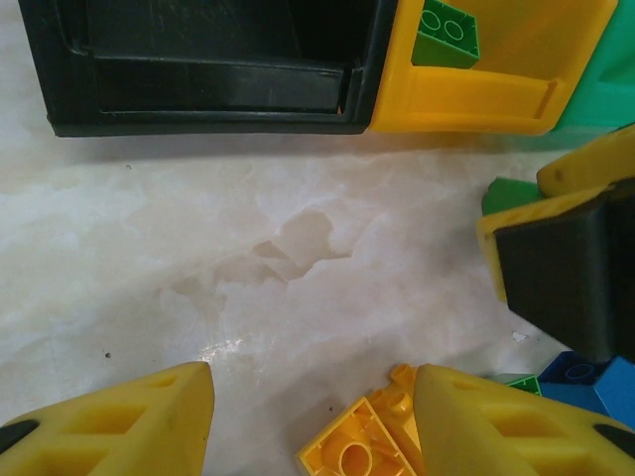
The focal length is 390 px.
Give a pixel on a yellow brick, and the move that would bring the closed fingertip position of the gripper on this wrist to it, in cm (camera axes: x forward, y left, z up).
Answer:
[361, 451], offset (4.5, -1.7, -4.1)

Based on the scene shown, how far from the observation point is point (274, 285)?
16.7 cm

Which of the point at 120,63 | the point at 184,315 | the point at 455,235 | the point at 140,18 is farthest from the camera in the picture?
the point at 455,235

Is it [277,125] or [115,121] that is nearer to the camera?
[115,121]

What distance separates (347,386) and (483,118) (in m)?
0.145

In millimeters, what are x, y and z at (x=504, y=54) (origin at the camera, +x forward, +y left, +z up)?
(230, -115, 111)

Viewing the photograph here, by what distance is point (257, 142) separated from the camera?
0.184 metres

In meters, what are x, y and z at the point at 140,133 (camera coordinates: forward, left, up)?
(0.140, 0.062, 0.039)

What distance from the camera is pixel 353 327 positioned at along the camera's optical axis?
0.573 feet

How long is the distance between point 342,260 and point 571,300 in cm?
9.1

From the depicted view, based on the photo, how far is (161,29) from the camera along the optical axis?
179 millimetres

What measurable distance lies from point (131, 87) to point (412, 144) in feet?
0.481

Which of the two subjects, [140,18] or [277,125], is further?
[140,18]

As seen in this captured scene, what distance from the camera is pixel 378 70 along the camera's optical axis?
0.156 m

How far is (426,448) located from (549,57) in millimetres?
213

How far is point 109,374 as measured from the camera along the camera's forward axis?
5.38 inches

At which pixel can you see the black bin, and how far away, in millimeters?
(208, 90), 141 millimeters

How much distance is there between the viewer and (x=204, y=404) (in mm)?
88

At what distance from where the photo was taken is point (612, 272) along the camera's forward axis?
121mm
